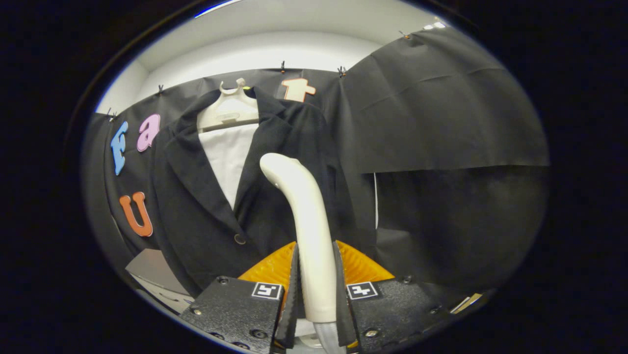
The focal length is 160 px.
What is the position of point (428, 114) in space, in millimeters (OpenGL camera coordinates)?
(378, 254, -400)

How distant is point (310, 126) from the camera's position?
0.950 feet

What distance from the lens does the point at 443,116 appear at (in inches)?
13.54

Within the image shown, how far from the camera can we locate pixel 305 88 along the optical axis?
77.5 cm

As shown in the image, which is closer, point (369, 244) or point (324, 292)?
point (324, 292)

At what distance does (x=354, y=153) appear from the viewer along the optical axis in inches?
32.67

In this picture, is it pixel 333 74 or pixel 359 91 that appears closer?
pixel 359 91

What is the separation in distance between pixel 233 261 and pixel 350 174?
0.735 meters

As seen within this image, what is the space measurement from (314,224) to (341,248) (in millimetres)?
35

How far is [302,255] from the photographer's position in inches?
4.27

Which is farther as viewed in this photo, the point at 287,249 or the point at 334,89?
the point at 334,89

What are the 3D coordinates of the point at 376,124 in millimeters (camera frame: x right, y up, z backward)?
(266, 286, -650)

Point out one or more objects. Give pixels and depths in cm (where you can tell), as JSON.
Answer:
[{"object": "jacket", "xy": [206, 217], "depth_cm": 19.8}, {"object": "pale panel", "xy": [228, 162], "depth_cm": 23.2}, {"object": "hanger", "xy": [230, 110]}]

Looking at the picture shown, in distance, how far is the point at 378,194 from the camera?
83.9 cm

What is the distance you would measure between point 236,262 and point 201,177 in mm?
171

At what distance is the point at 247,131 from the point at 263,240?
0.215 metres

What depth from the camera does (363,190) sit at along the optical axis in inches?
32.12

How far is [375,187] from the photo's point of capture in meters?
0.837
